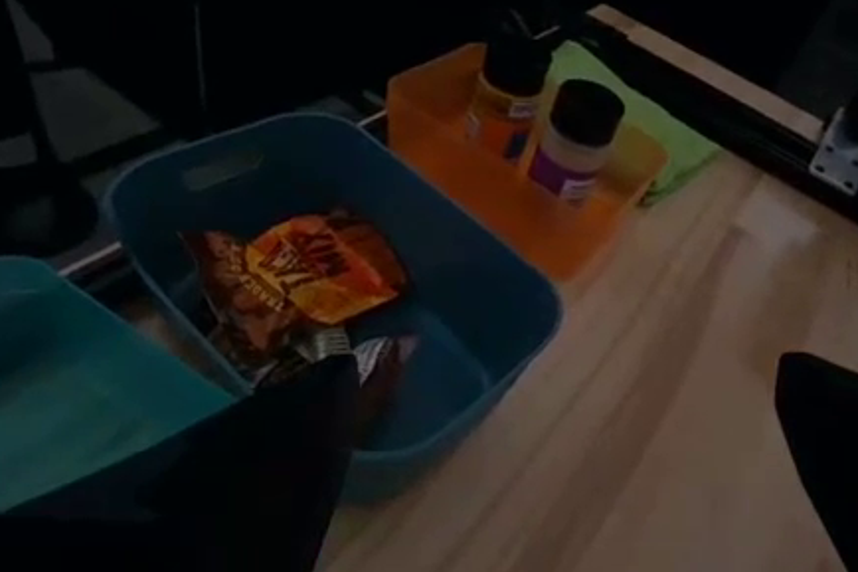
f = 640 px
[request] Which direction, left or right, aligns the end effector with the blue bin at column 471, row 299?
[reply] Left.
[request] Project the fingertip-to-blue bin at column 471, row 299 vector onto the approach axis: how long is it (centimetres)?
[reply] Approximately 24.7 cm.
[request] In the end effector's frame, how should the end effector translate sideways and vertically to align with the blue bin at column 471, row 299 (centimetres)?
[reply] Left: 3.7 cm / down: 8.4 cm.
